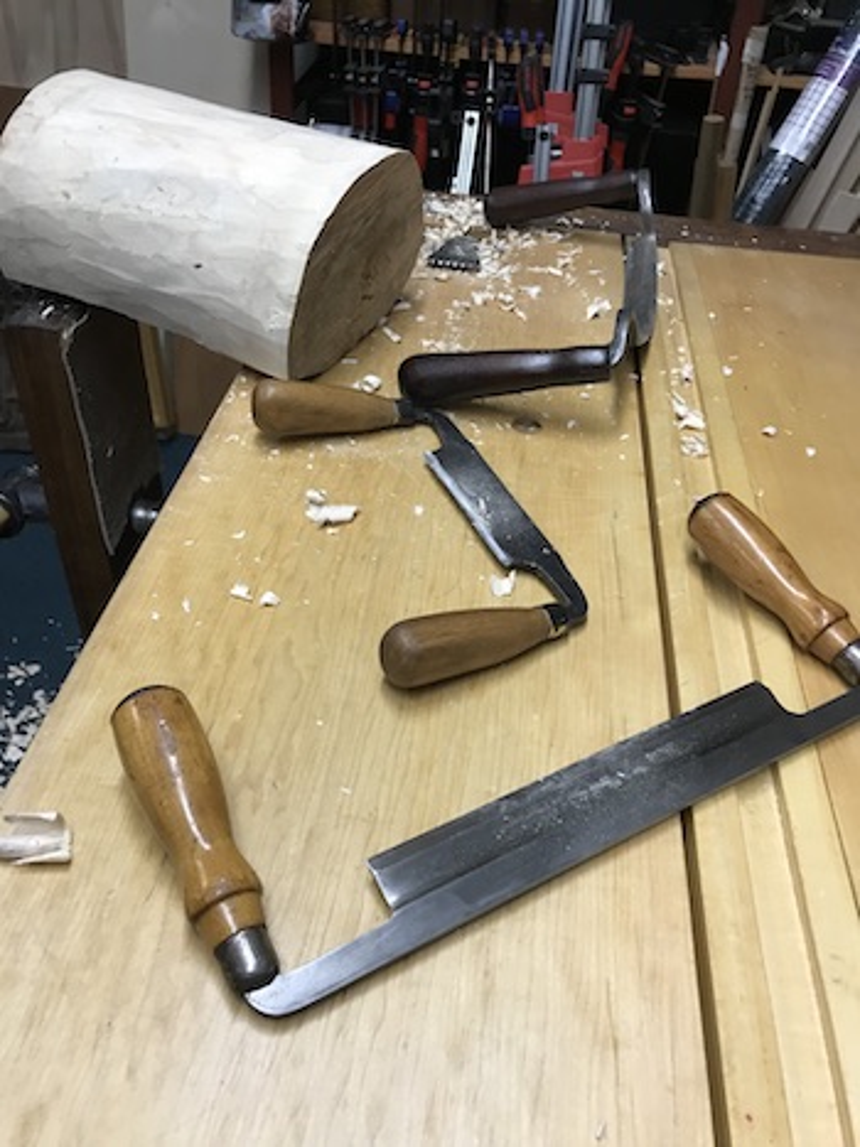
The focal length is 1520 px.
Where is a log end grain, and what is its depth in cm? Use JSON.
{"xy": [357, 264], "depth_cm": 94.6}
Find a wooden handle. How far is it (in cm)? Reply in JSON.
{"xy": [192, 819], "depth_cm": 65.3}
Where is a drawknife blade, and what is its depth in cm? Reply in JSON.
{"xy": [500, 514], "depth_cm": 83.5}
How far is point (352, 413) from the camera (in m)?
0.88
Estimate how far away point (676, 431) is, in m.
0.92
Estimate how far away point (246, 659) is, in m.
0.75
